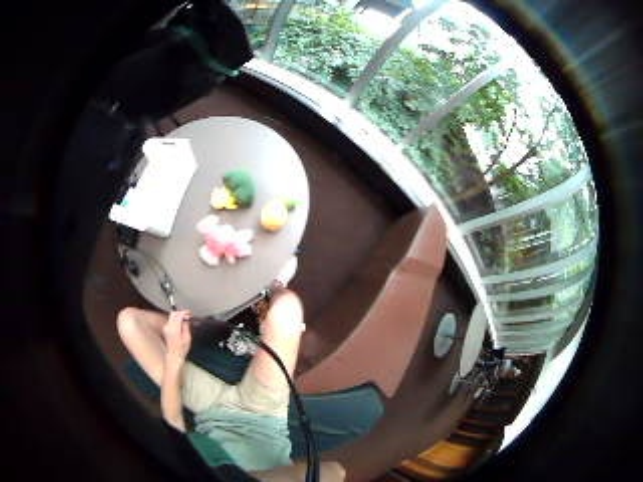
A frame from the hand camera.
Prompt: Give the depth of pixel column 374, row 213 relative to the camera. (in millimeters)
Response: 1424 mm or so.

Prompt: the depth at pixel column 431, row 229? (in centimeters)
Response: It's 100.4 cm away.

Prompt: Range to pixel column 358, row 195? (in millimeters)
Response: Close to 1409 mm.

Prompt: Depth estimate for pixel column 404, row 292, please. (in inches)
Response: Estimated at 31.0 in.

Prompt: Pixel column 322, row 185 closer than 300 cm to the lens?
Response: yes

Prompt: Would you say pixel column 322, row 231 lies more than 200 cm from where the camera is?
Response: no

